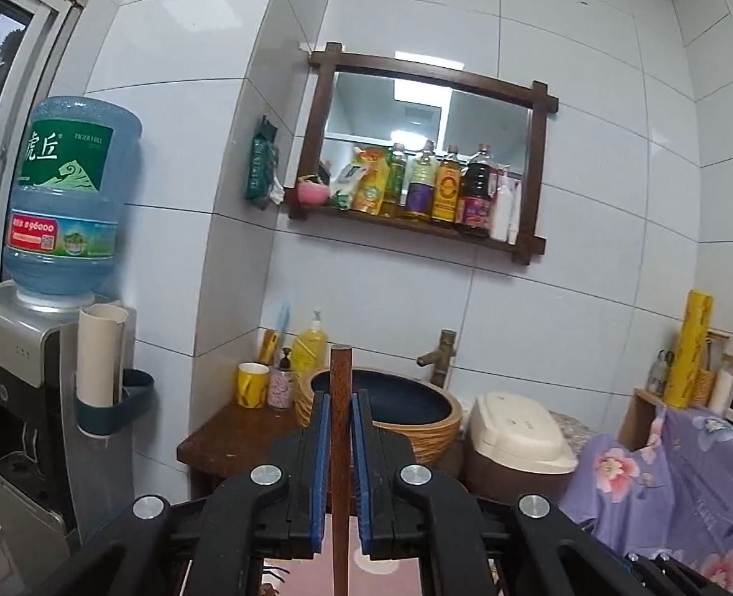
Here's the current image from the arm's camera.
1. Give the 3D distance separating the spot at column 208, row 198 and the spot at column 566, row 326. [centimeters]
approximately 104 cm
2. Give the 3D distance separating the spot at column 74, row 130 and the spot at column 255, row 527. [centimeters]
approximately 72 cm
3. Give the 3D distance separating the spot at column 632, row 86 and the spot at column 587, row 78. [centimeters]
approximately 21 cm
4. Compute the depth of the spot at column 208, row 198 in camera coordinates. [centimeters]
approximately 69 cm
5. How far does the camera sit from the spot at column 255, row 527 in centimeters?
approximately 6 cm
